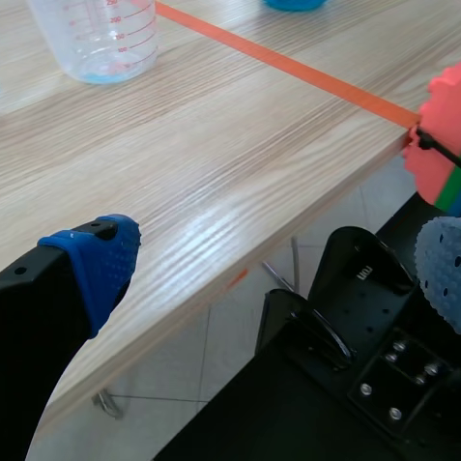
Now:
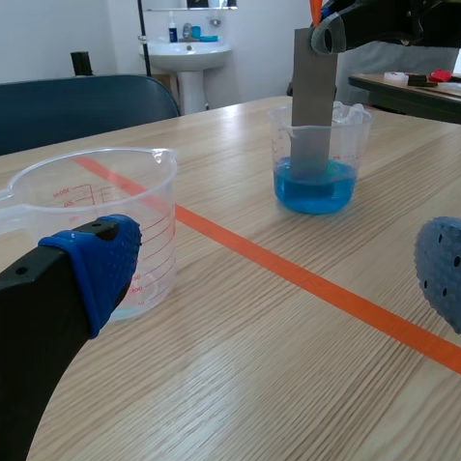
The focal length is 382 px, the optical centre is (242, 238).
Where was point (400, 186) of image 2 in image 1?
out of view
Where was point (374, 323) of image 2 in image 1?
[326, 87]
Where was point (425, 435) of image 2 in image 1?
[344, 149]
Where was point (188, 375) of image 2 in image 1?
[168, 117]
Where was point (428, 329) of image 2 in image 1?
[370, 92]
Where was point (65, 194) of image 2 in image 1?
out of view
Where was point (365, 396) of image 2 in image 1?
[305, 129]
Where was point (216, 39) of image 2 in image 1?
out of view
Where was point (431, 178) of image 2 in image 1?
out of view
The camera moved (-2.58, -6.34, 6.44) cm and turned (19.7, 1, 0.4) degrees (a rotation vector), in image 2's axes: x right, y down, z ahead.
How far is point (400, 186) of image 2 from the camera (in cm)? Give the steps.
Match in image 1: out of view, so can't triangulate
Estimated depth ≈ 42.6 cm
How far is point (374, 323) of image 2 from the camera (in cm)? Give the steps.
Match in image 1: (326, 87)
Lens distortion: small
Corrected for the turn = (326, 87) rotated by (-19.7, -1, -0.4) degrees = (313, 225)
Parallax in y = 225 - 323 = -98 px
Pixels from centre = 225 - 238 = -13 px
Depth = (focal length · move down - pixels from centre · move ahead) / parallax = (382 · (-6.34) - (-13) · 6.44) / (-98) = (-2421.88 - (-83.72)) / (-98) = -2338.16 / (-98) = 23.9 cm
